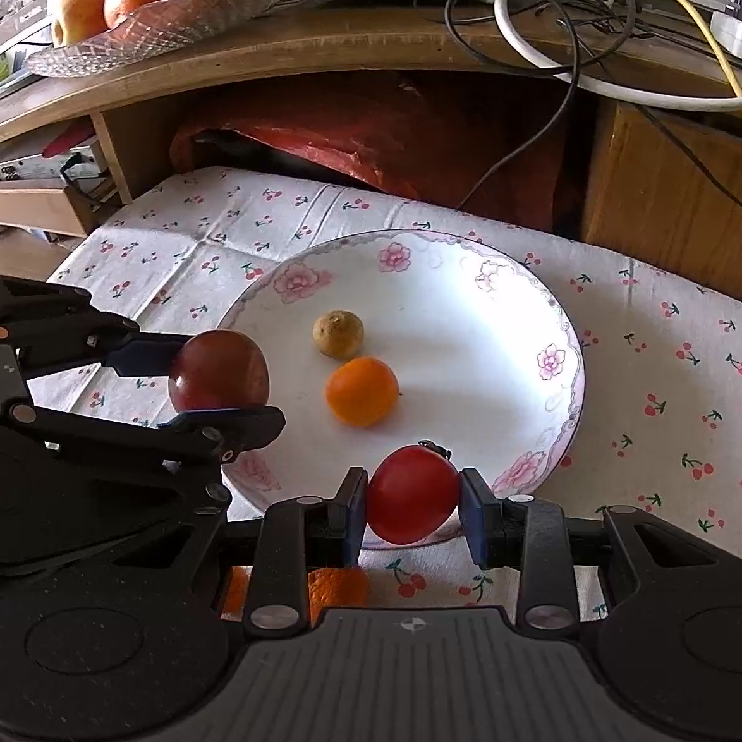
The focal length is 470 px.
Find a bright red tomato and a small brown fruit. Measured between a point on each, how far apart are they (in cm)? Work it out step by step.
Bright red tomato: at (411, 495), depth: about 13.7 cm
Small brown fruit: at (337, 334), depth: about 23.3 cm
Gap in the image plane: about 6.6 cm
Depth gap = 23.3 - 13.7 = 9.6 cm
Distance = sqrt(gap in the image plane^2 + depth gap^2) = sqrt(6.6^2 + 9.6^2) = 11.6 cm
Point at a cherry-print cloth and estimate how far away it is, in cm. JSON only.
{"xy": [698, 400], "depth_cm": 22.4}
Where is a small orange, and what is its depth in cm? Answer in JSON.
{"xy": [362, 390], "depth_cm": 20.9}
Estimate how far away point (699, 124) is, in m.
0.204
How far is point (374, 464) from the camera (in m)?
0.211
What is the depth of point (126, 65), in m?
0.249
